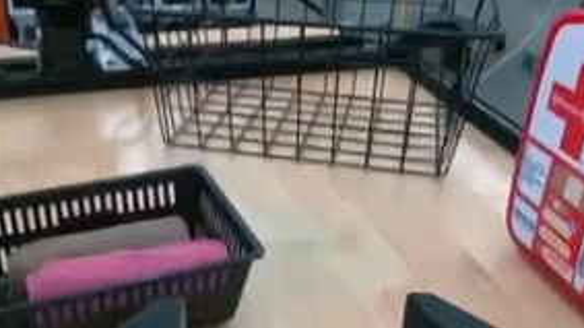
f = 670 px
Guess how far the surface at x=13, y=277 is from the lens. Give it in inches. I'd say 14.5 in.
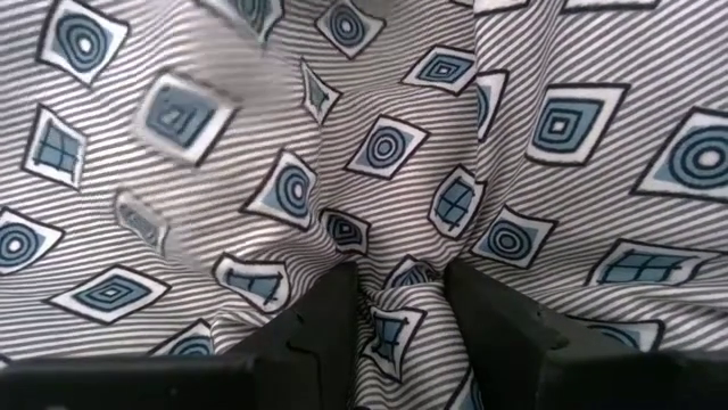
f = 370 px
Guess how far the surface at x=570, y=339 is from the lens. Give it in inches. I'd say 2.4 in.
